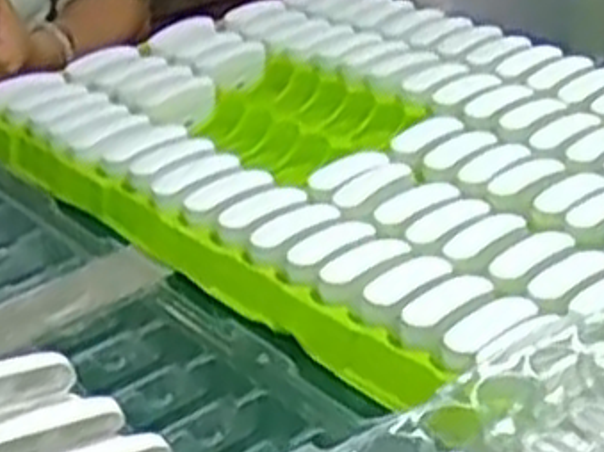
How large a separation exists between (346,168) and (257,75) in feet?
0.689

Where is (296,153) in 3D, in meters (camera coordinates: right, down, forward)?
(-0.004, -0.051, 0.869)

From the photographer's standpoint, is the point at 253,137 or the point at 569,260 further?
the point at 253,137

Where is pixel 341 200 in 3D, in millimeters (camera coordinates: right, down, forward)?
(25, -16, 771)

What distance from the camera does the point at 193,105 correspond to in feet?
3.002

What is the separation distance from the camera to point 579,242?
2.361ft

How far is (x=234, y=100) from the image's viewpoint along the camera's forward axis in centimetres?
93.1

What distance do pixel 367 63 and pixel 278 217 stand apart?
246 mm

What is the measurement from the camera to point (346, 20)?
1033 millimetres

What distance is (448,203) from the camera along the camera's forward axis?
75.6 cm

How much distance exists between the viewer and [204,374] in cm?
64.5

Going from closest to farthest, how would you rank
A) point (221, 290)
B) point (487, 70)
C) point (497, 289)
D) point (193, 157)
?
1. point (497, 289)
2. point (221, 290)
3. point (193, 157)
4. point (487, 70)

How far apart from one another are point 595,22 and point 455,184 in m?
0.336

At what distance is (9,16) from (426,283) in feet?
1.519

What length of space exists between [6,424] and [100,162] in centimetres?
28.5

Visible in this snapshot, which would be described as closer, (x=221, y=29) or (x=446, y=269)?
(x=446, y=269)

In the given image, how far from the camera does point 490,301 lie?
2.156 feet

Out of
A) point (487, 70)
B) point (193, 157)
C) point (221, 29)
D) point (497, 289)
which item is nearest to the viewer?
point (497, 289)

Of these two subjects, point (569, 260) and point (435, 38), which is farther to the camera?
point (435, 38)

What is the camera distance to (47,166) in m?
0.861

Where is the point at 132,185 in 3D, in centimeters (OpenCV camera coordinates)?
(-11.0, -2.6, 79.8)

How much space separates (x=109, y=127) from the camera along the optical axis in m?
0.866

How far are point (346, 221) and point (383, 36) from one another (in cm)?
29.3
